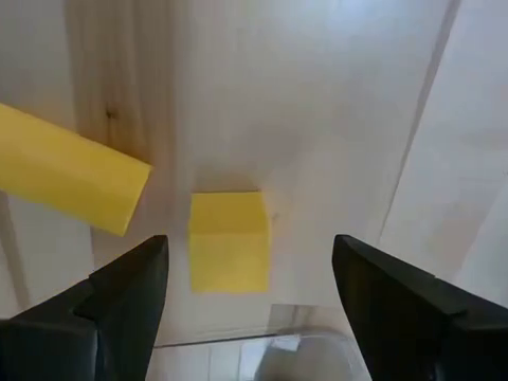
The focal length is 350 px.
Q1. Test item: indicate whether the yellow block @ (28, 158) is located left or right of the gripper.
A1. left

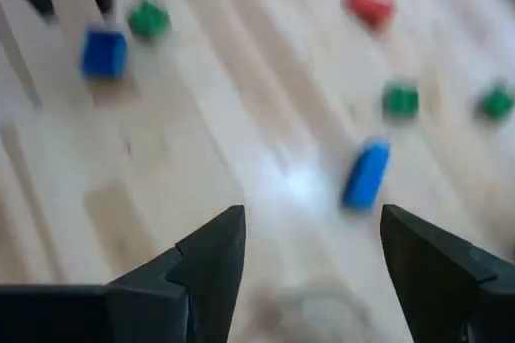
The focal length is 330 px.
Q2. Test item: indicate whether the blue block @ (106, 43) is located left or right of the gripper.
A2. left

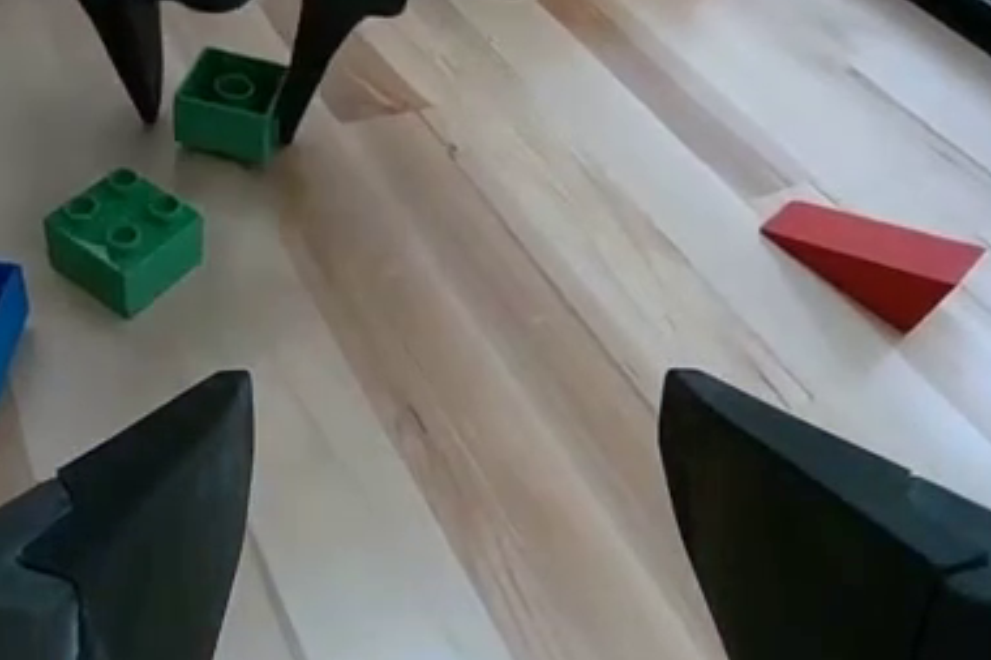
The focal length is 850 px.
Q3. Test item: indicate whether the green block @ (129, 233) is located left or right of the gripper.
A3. left

